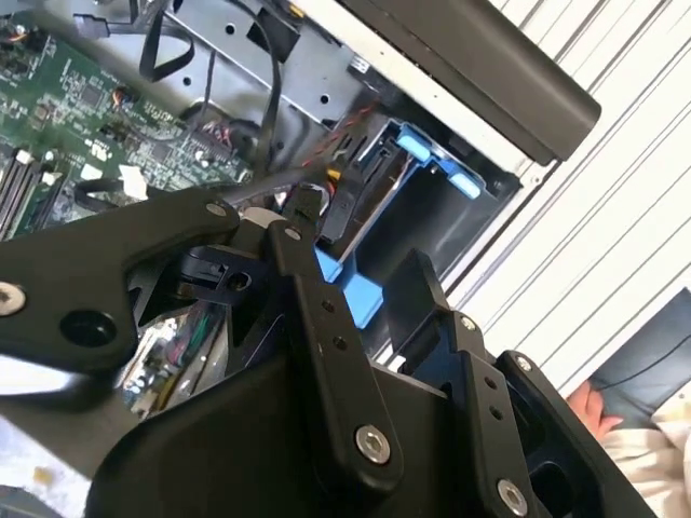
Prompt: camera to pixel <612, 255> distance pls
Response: about 403mm

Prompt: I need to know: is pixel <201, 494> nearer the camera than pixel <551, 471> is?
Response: yes

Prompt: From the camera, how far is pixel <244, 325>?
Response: about 112mm

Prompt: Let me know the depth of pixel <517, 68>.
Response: about 175mm

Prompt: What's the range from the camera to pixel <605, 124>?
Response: about 358mm

